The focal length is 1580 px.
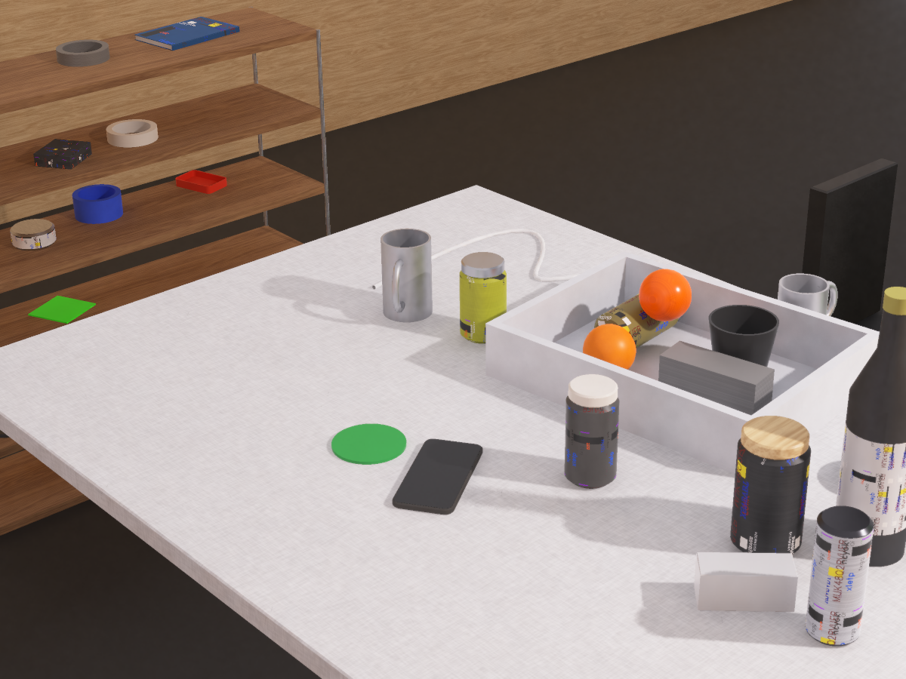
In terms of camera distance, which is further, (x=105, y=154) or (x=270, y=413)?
(x=105, y=154)

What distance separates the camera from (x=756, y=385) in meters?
1.908

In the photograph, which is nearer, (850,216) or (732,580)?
(732,580)

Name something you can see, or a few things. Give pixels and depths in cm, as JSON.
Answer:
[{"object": "jar", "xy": [591, 431], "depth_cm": 176.7}, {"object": "phone", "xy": [438, 477], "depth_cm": 182.0}]

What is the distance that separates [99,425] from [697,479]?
2.401 ft

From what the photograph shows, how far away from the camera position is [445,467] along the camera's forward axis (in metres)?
1.839

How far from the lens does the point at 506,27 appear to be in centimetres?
562.3

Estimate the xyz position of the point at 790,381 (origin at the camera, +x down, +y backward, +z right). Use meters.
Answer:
(0.054, -2.026, 0.433)

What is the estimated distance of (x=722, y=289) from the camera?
211.3 cm

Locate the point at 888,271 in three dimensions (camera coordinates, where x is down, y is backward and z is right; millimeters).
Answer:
(-181, -4198, 1156)

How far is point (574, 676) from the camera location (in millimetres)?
1511

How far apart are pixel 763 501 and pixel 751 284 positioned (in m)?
2.552

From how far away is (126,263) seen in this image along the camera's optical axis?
14.123ft

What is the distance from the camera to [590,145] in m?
5.091

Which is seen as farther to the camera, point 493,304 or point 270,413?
point 493,304

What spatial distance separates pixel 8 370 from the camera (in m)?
2.085

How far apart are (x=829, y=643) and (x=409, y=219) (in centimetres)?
118.9

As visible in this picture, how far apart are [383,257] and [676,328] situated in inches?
16.23
